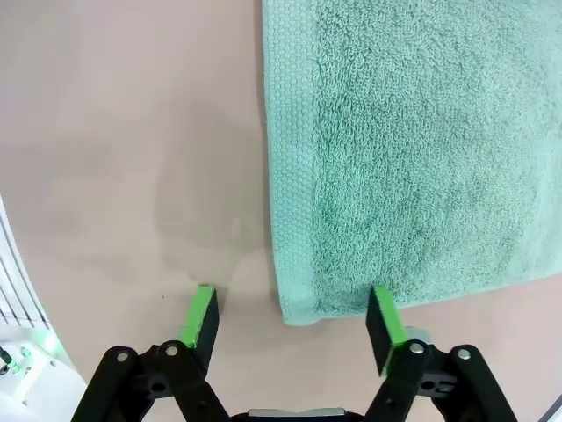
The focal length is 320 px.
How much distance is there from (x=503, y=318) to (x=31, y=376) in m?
0.516

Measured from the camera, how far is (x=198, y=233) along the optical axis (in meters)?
0.132

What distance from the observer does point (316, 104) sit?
0.114 metres

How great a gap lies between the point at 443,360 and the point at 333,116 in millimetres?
97

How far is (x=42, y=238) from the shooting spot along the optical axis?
126 millimetres

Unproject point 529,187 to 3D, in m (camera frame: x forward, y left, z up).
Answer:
(0.135, -0.134, 0.016)

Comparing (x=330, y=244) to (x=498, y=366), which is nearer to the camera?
(x=330, y=244)

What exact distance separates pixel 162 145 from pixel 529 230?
0.198 meters

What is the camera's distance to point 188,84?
0.107 m

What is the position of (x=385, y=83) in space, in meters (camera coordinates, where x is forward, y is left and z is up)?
(0.112, -0.040, 0.052)

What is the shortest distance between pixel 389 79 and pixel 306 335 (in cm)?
12.9

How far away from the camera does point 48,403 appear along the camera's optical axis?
277mm

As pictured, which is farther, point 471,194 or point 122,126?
point 471,194

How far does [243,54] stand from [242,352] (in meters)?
0.145

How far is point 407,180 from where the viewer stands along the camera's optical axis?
0.129 metres

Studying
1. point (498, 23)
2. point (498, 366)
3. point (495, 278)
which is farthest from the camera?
point (498, 366)

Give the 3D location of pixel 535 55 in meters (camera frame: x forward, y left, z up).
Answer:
(0.106, -0.126, 0.080)

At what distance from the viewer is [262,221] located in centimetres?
13.2

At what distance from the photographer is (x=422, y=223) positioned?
0.138m

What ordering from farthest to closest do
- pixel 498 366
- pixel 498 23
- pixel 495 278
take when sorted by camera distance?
pixel 498 366 > pixel 495 278 > pixel 498 23

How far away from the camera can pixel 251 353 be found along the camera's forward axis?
163mm

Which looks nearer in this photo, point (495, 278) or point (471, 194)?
point (471, 194)

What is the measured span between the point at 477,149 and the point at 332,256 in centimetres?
8.4
